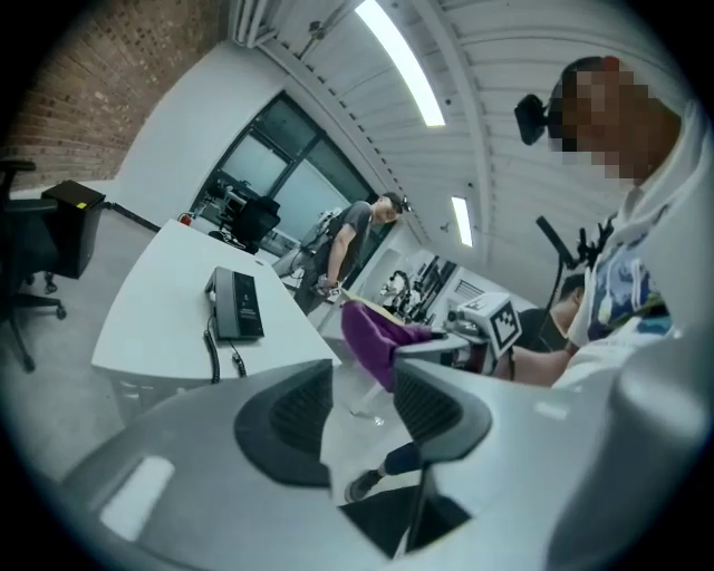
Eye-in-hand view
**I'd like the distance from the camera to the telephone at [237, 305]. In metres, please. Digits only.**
0.35

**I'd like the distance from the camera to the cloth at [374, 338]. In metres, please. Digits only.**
0.17

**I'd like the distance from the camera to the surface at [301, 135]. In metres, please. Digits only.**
2.08

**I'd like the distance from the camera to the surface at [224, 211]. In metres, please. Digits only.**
1.97

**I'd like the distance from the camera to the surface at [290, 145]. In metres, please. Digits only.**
2.06

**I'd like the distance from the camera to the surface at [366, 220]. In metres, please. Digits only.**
1.10

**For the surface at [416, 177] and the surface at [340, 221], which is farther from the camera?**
surface at [416, 177]

